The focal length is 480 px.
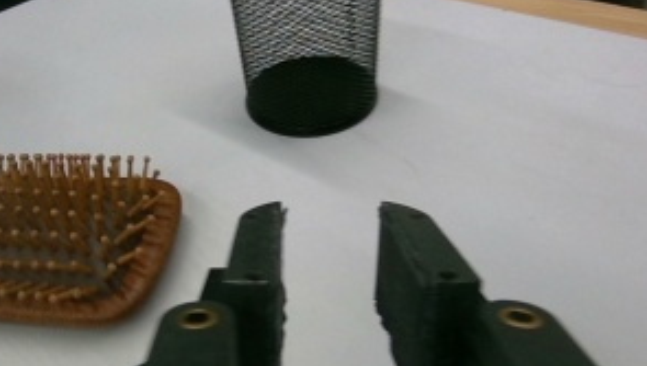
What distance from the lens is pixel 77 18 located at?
16.75 inches

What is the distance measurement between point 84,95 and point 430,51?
0.243 metres

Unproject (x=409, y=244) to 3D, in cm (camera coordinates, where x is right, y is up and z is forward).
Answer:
(1.5, -1.1, 8.5)

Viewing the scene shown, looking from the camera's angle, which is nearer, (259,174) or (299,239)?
(299,239)

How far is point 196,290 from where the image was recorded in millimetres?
199

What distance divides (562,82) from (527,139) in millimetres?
65

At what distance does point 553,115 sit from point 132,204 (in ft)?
0.755

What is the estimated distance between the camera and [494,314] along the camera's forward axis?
0.071 meters

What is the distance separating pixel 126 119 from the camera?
0.983ft

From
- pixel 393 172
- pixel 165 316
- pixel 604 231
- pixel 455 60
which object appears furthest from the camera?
pixel 455 60

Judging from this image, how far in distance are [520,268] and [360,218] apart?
0.071 metres

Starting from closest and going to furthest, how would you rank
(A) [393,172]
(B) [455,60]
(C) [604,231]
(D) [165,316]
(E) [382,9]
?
(D) [165,316] < (C) [604,231] < (A) [393,172] < (B) [455,60] < (E) [382,9]

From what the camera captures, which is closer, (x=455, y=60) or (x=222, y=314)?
(x=222, y=314)

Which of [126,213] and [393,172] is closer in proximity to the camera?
[126,213]

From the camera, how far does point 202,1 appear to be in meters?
0.433

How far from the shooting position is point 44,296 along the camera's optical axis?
0.176 m

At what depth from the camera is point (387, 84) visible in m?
0.312

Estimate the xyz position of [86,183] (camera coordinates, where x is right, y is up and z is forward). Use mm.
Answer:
(-110, 0, 213)

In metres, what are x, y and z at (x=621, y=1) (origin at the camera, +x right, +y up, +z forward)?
(0.962, 0.587, 1.643)

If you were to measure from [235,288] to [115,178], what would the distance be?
0.167 metres

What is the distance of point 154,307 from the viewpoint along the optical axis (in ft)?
0.634

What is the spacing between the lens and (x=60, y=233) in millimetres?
193
